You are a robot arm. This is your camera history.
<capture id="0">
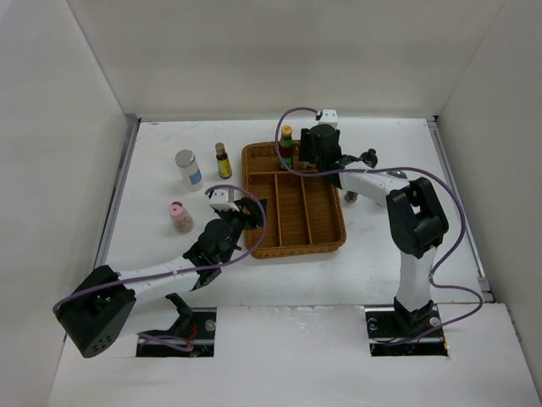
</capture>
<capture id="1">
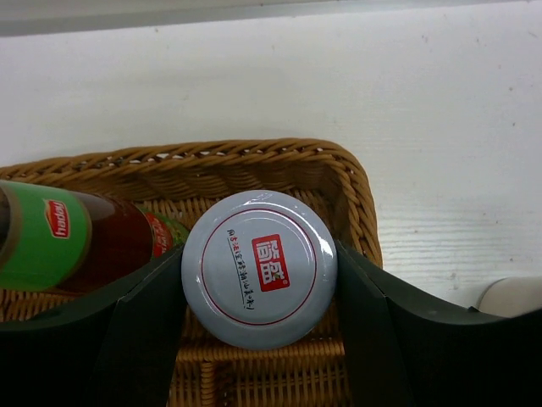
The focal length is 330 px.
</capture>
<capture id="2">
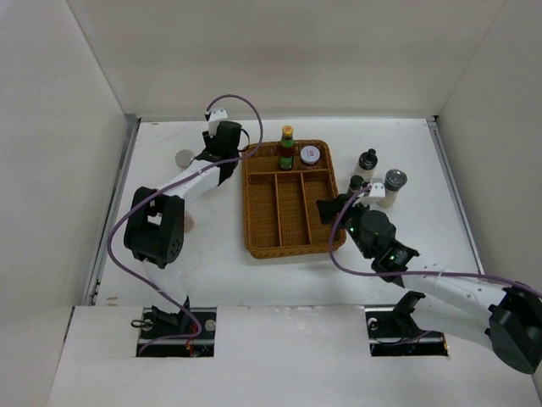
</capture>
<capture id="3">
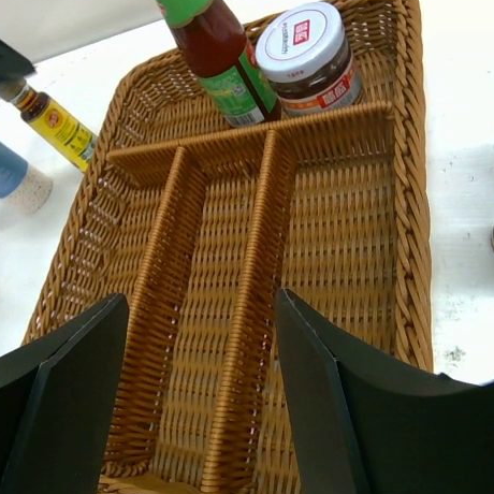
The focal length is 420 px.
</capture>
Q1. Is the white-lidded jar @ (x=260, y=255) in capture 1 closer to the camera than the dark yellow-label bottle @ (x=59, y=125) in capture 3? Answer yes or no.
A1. yes

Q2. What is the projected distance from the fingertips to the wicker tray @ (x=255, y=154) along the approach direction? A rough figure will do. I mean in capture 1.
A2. 83 millimetres

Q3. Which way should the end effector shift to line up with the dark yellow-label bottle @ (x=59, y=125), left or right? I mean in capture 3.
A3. left

